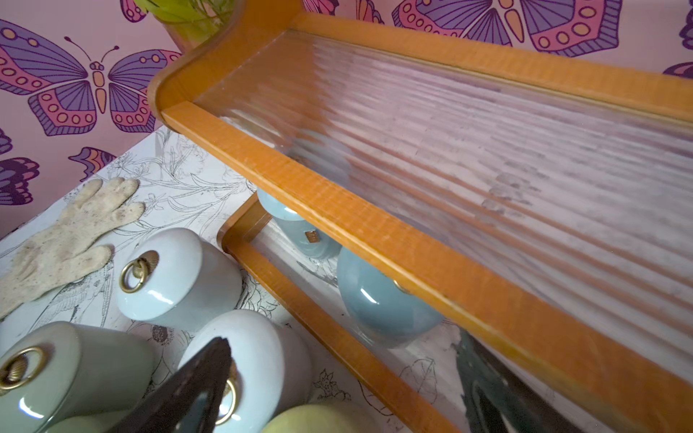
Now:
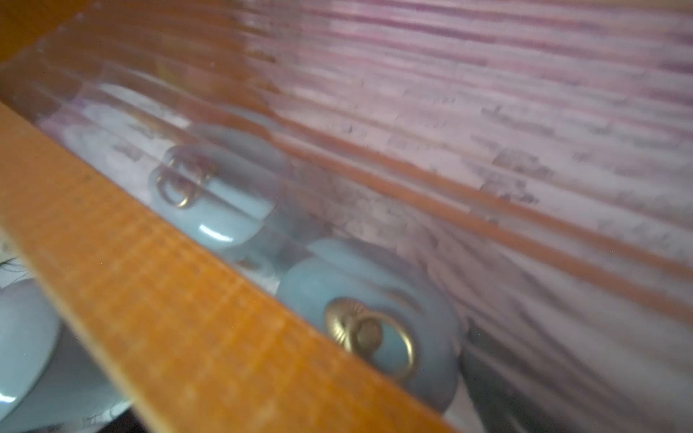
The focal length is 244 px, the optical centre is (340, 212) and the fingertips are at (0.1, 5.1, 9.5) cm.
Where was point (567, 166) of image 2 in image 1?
[554, 181]
